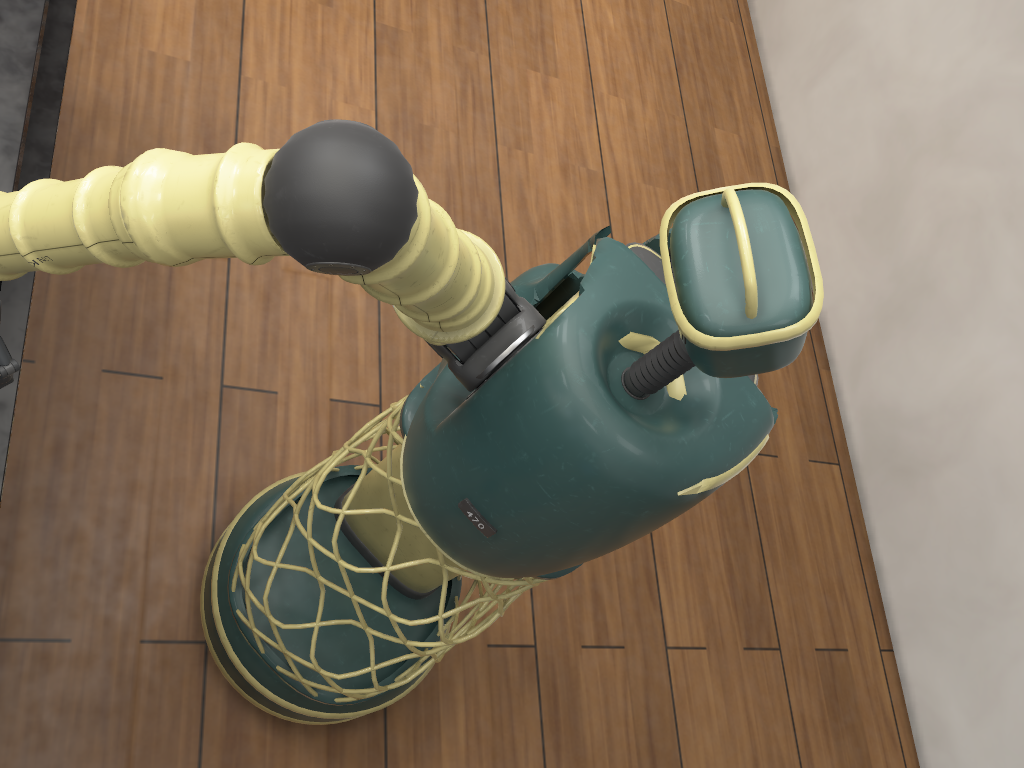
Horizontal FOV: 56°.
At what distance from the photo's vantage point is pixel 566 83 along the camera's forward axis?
11.411ft

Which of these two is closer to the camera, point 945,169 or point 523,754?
point 523,754

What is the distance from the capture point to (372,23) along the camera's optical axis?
315.1 centimetres

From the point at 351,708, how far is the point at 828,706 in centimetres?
155.9

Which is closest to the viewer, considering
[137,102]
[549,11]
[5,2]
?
[5,2]

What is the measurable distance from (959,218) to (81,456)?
8.791 feet

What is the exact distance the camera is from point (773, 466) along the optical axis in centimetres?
319.5

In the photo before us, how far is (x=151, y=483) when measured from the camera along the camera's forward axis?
224.1cm

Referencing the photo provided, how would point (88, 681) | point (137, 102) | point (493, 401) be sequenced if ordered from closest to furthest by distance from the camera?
point (493, 401) → point (88, 681) → point (137, 102)

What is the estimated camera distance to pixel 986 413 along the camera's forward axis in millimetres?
2929

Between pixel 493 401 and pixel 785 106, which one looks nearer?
pixel 493 401

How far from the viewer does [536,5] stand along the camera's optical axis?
3574 mm

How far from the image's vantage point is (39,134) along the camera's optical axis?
1479 millimetres

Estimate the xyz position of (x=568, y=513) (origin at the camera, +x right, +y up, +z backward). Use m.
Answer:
(0.068, -0.156, -1.165)

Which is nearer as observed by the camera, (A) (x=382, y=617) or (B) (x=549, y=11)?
(A) (x=382, y=617)

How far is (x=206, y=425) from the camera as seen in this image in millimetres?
2357

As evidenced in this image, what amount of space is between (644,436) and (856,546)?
2411mm

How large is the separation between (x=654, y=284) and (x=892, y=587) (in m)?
2.38

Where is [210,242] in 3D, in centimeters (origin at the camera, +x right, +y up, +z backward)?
(-23.2, 10.9, -74.3)

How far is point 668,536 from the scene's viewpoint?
2.88 meters

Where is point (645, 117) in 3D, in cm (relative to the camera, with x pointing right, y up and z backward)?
(49.9, 99.6, -360.9)

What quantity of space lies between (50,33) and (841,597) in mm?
2685

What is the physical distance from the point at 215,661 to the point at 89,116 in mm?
1454
